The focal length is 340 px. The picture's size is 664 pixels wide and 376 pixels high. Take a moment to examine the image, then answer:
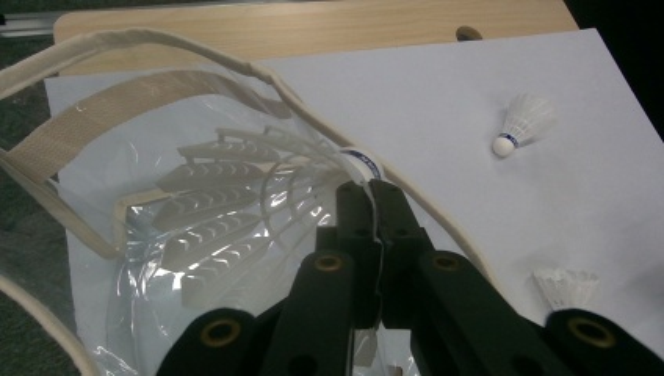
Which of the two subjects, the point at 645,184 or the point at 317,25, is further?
the point at 645,184

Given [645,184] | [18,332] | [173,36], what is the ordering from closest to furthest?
[173,36], [645,184], [18,332]

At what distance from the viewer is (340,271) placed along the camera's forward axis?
71 mm

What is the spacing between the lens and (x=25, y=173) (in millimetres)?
194

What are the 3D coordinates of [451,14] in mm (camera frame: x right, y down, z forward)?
(188, -274, 534)

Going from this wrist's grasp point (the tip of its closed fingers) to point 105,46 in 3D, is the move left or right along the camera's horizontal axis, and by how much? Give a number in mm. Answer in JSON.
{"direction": "left", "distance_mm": 140}

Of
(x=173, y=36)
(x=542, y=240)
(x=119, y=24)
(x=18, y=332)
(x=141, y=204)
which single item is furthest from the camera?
(x=18, y=332)

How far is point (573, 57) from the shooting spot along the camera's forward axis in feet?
1.794

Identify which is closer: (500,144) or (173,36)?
(173,36)

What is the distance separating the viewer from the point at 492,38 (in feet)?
1.781

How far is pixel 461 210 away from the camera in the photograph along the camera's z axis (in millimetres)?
407

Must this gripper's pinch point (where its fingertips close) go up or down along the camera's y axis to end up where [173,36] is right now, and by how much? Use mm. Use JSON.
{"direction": "up", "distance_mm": 92}

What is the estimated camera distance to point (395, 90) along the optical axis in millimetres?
438

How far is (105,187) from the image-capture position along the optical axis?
0.318 metres

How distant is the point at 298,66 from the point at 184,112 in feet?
0.472

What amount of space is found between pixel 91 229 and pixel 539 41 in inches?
25.27

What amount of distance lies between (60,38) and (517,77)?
58.9 centimetres

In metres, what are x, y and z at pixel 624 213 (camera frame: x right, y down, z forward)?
(0.406, 0.035, 0.469)

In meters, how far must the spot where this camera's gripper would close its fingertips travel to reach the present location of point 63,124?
0.198

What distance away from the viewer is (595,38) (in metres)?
0.573

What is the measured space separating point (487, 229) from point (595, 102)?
1.028ft

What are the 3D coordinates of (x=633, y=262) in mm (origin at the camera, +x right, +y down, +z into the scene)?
(399, 98, 447)

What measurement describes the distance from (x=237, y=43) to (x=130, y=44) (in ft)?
0.776

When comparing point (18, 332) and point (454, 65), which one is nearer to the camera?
point (454, 65)

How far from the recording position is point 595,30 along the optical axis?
579 mm

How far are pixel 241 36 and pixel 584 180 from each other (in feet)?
1.643

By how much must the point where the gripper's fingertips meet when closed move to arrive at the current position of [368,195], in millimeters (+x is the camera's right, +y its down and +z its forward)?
(3, -5, 2)
